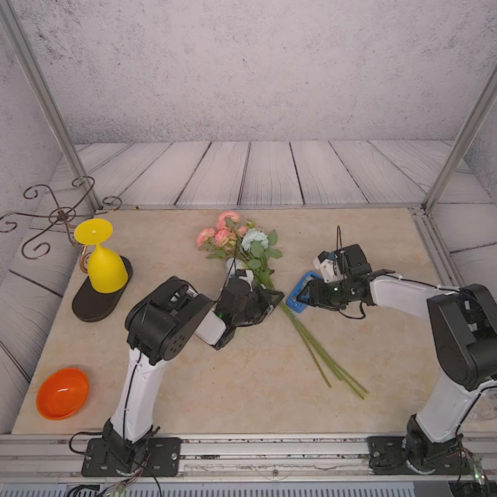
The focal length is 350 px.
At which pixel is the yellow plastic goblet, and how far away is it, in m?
(107, 273), 0.781 m
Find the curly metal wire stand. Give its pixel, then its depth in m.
(65, 215), 0.783 m
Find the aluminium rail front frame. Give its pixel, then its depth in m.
(211, 466), 0.738 m
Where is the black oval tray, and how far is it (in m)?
(81, 295), 0.992 m
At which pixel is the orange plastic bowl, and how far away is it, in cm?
(63, 393), 81.5 cm
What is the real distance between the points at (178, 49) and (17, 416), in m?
0.957
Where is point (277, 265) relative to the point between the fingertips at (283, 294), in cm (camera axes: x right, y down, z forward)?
-0.8, -7.2, 9.1
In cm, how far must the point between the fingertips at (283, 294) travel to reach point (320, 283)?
14.1
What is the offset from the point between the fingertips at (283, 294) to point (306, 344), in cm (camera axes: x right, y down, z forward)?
5.0, 11.4, -7.7
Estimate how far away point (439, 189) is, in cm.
118.3
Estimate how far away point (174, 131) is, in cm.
105.3
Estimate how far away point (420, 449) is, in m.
0.652
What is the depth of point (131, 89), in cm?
95.6
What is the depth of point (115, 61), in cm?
89.8
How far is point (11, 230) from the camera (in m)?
0.736
